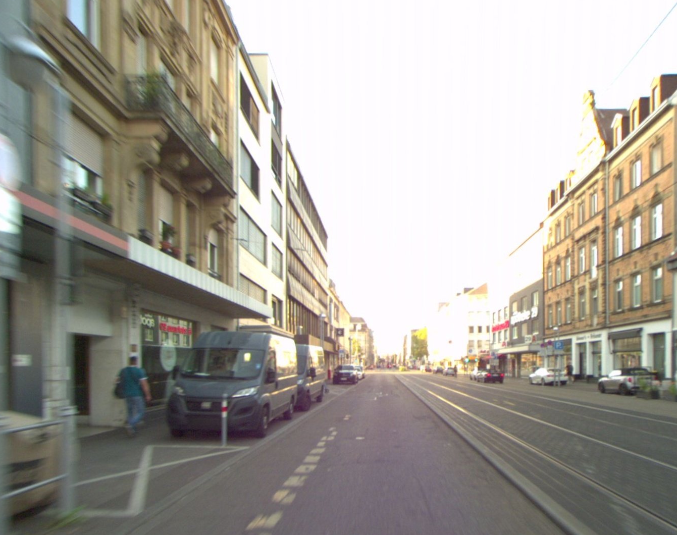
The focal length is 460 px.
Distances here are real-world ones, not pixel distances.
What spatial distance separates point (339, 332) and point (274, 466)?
5659cm

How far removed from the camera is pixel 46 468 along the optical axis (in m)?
4.50

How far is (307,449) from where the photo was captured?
8923 mm

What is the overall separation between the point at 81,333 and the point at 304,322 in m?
28.4

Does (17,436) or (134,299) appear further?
(134,299)

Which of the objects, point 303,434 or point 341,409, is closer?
point 303,434

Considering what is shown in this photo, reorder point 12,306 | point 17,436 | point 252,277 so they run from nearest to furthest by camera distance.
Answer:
point 17,436, point 12,306, point 252,277

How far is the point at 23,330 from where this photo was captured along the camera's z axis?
8.63 meters

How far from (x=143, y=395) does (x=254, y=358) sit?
264 centimetres

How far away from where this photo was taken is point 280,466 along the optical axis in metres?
7.42

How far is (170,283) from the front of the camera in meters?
11.4

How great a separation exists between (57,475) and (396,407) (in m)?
14.6

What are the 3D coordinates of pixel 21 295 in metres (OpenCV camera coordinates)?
(-5.67, 0.57, 8.76)

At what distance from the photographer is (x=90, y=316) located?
1122 cm

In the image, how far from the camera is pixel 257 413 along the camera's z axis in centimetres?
937

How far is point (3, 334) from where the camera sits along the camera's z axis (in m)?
8.35

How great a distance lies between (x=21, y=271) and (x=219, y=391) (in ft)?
13.0

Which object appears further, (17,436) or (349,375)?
(349,375)

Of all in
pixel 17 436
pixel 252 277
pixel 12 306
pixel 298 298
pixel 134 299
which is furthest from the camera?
pixel 298 298

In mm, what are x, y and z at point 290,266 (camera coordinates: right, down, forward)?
(-3722, 64, 34171)

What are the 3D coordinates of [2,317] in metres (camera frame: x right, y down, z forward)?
(-5.78, 0.91, 8.37)

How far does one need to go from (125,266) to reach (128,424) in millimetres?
3471

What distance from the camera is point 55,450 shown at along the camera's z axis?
173 inches
